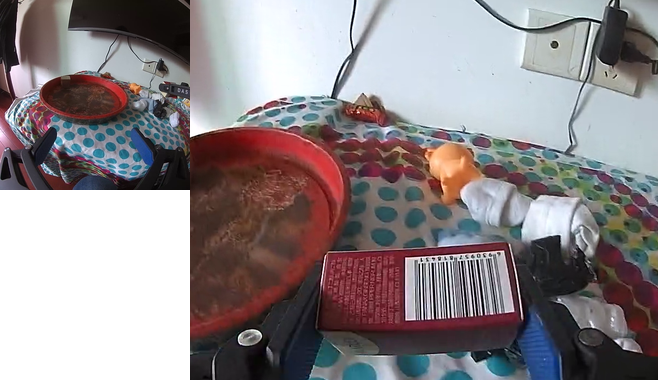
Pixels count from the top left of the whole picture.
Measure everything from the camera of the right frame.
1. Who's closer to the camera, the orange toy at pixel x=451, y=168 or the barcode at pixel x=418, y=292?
the barcode
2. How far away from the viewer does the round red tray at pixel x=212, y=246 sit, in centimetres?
29.6 centimetres
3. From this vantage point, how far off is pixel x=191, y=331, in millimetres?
180 millimetres
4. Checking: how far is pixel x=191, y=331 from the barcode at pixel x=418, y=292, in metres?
0.192 metres
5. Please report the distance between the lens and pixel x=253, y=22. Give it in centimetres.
51.9 centimetres
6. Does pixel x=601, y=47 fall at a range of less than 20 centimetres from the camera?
no
